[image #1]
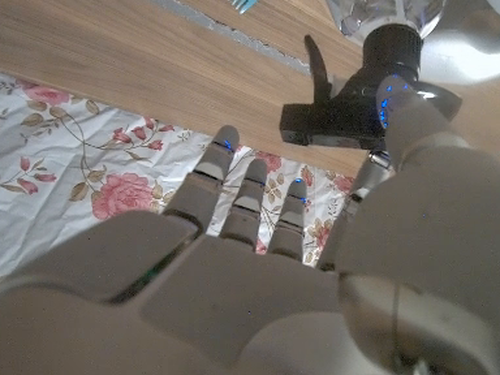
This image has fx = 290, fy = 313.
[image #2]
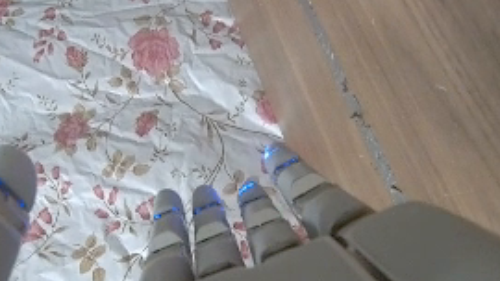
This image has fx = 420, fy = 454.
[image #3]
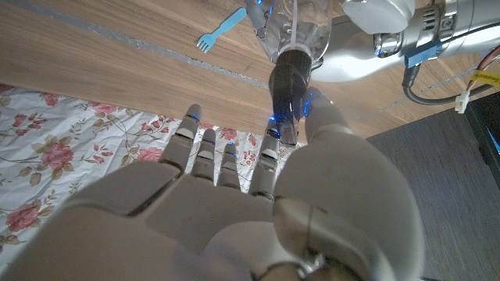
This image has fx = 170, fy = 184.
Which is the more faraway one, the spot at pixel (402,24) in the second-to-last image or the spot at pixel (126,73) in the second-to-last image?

the spot at pixel (126,73) in the second-to-last image

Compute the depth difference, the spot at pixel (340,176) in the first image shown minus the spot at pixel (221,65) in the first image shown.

28.6 cm

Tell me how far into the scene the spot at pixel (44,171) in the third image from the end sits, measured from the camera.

50.8 cm

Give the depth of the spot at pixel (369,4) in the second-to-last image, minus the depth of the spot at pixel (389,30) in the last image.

10.8 cm

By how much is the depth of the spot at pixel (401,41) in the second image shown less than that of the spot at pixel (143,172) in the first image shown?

29.9 cm

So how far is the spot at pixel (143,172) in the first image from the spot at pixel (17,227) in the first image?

16.7 cm

